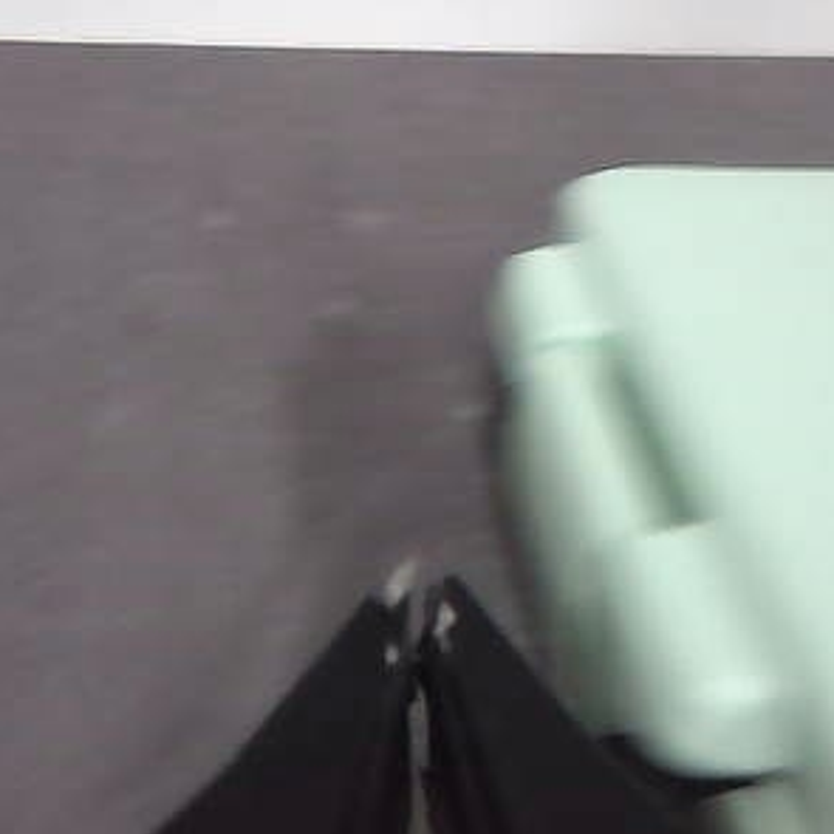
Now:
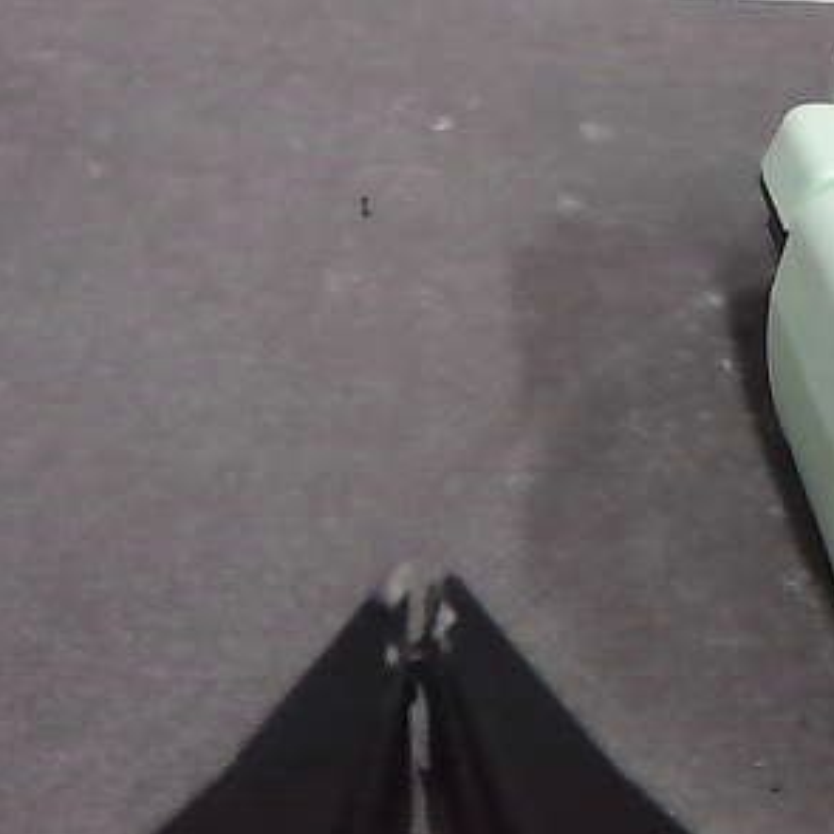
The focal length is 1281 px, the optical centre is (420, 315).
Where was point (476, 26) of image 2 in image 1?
[247, 103]
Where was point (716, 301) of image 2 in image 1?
[478, 411]
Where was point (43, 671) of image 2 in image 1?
out of view
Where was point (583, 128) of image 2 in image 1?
[353, 218]
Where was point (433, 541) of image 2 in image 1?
[213, 702]
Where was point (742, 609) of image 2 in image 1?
hidden
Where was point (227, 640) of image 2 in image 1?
out of view
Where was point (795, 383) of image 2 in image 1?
[536, 520]
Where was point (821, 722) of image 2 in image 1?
out of view
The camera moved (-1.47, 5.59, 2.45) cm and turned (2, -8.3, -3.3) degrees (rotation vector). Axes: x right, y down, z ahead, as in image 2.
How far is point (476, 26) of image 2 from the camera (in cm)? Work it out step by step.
Same point in image 1: (247, 103)
Lens distortion: small
Without the rotation = (247, 103) rotated by (-2, 8.3, 3.3) degrees = (445, 146)
Parallax in y = 146 − 26 = 120 px
Pixels from centre = 146 − 315 = -169 px
Depth = (focal length × move down − pixels from centre × move ahead) / parallax = (1281 × 5.59 − (-169) × 2.45) / 120 = (7160.79 − (-414.05)) / 120 = 7574.84 / 120 = 63.1 cm
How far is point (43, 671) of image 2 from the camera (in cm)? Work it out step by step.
Same point in image 1: out of view, so can't triangulate
Estimated depth ≈ 27.3 cm
